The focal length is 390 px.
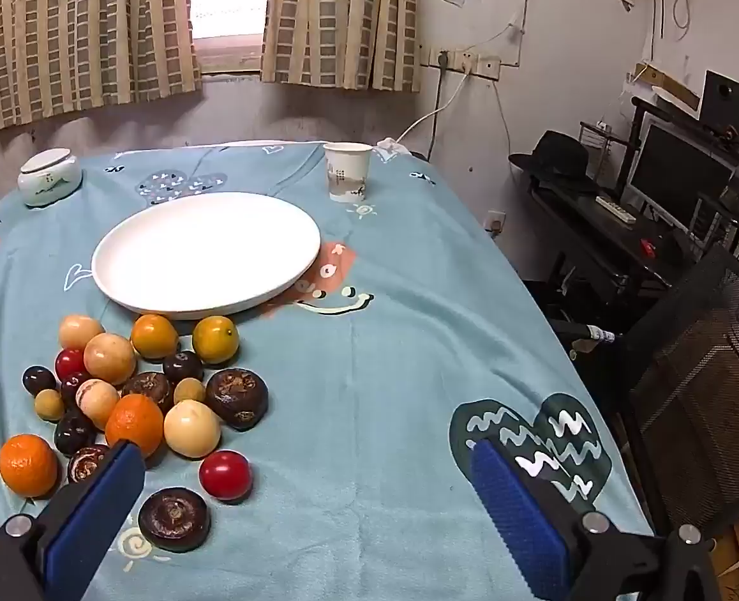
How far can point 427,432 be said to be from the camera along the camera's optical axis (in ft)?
0.897

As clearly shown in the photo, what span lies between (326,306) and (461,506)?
0.222m

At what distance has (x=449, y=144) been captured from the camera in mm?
1291

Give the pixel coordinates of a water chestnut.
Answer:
[175, 520]

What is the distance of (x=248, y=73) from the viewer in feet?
3.516

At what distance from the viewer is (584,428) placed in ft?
0.860

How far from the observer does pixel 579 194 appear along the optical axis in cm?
103.4

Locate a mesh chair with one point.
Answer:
[724,384]

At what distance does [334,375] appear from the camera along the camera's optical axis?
1.013 feet

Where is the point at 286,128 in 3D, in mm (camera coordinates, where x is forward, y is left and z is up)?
(1203, 257, 577)

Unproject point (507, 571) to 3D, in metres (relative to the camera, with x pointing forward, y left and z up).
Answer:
(0.192, -0.094, -0.164)

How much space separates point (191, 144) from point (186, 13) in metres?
0.468

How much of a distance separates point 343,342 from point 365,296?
0.070m

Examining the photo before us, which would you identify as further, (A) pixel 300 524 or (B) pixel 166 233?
(B) pixel 166 233

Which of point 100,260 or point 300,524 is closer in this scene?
point 300,524

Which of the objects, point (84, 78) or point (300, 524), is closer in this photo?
point (300, 524)

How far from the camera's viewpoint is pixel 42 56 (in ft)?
2.551

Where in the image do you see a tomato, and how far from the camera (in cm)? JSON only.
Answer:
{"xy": [226, 475], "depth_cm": 20.5}

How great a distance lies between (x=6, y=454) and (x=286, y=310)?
0.879ft

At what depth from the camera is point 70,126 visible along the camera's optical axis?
1.003 m

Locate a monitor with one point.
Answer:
[679,174]
